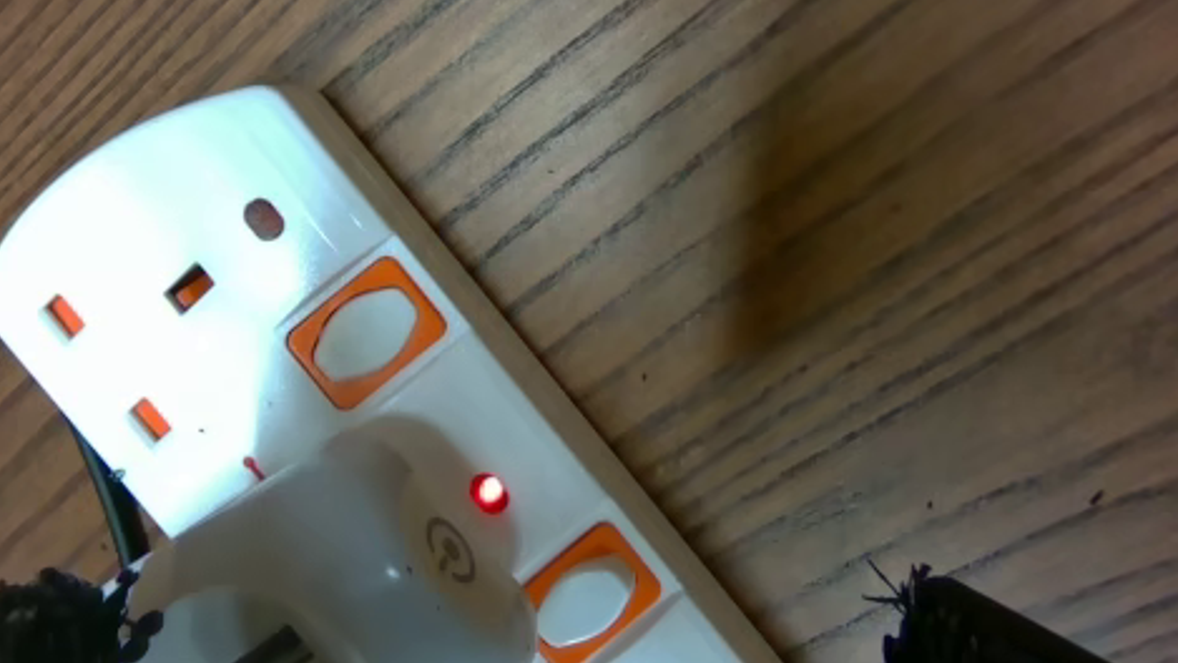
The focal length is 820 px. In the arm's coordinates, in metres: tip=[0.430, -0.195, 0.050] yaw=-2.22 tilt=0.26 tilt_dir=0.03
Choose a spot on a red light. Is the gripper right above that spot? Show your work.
Red light: at (488, 495)
Going straight down, the gripper lands at: (550, 493)
Error right in the image ≈ -0.009 m
Error up in the image ≈ 0.001 m
Image right, in the arm's axes = (cos(yaw), sin(yaw)) = (cos(-2.22), sin(-2.22)) = (-0.605, -0.797)
Image up, in the arm's axes = (-sin(yaw), cos(yaw)) = (0.797, -0.605)
Move = error right * image right + error up * image up = -0.009 * (-0.605, -0.797) + 0.001 * (0.797, -0.605) = (0.006, 0.007) m
Goal = tip + move = (0.430, -0.195) + (0.006, 0.007) = (0.436, -0.188) m
Distance to move = sqrt(0.006^2 + 0.007^2) = 0.009 m
Lined up (within 0.02 m)? 0.009 < 0.02, so yes
